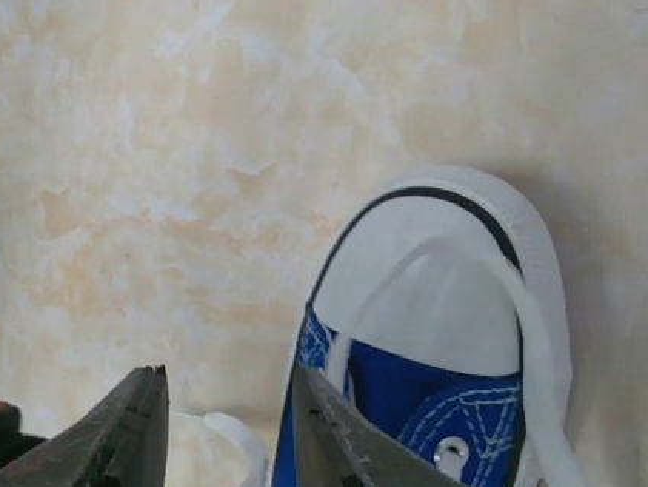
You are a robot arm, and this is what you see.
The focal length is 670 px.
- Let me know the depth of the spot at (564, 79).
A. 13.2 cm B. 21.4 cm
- B
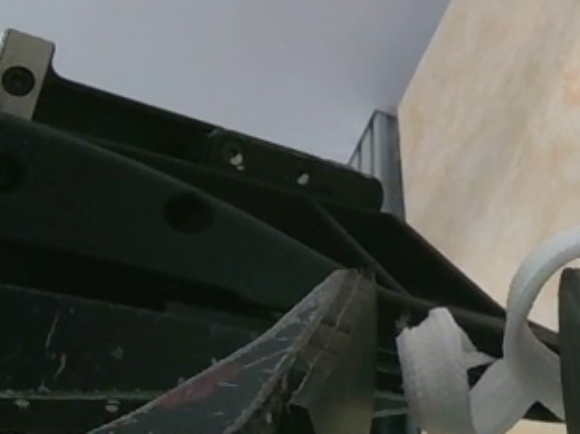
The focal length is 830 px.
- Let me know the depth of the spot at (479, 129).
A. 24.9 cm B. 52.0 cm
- B
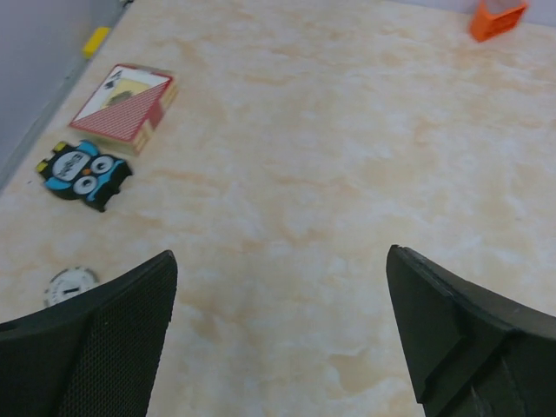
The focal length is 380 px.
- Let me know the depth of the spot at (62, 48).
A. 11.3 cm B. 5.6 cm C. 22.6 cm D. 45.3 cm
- D
